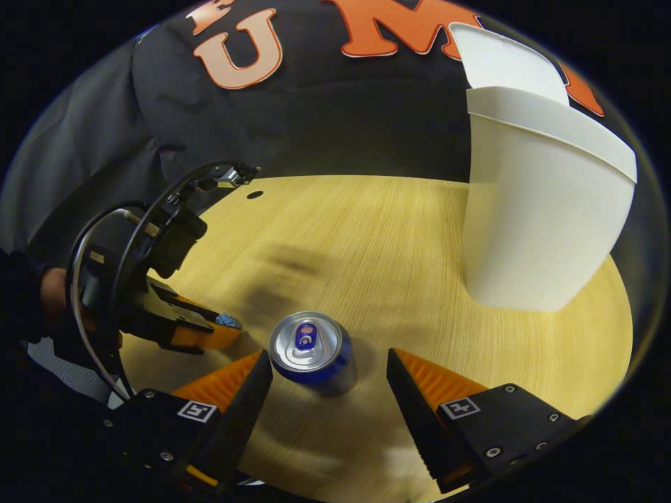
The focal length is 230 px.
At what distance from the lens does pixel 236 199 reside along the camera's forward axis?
0.59 metres

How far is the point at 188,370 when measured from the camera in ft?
0.72

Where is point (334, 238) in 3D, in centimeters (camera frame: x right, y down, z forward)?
(-0.2, -2.5, 39.0)

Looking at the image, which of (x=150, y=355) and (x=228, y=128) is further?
(x=228, y=128)

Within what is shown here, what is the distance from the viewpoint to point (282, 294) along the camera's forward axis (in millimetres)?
309

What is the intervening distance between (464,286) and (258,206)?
18.97 inches

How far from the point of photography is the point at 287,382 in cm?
20.9

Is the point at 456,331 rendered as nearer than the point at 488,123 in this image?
No

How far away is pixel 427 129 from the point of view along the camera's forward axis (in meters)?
0.40

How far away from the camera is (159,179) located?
0.54 meters

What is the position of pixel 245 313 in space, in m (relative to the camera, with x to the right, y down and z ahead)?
(-0.126, 0.098, 0.291)

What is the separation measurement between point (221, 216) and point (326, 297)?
399mm

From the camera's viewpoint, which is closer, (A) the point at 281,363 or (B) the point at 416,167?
(A) the point at 281,363

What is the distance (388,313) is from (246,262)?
0.26 meters

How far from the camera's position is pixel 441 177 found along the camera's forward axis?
50.4 centimetres

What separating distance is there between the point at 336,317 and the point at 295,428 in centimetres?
16.2

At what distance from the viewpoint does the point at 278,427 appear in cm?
16.3

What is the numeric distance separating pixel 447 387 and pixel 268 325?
0.24m

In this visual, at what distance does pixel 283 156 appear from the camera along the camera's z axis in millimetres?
590

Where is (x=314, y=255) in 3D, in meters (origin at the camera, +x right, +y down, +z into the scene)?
(-0.034, 0.006, 0.365)

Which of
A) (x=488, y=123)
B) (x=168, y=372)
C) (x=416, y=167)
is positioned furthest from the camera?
(x=416, y=167)

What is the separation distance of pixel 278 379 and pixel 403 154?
21.95 inches

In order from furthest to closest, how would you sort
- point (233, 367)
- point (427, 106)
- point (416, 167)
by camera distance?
point (416, 167)
point (427, 106)
point (233, 367)
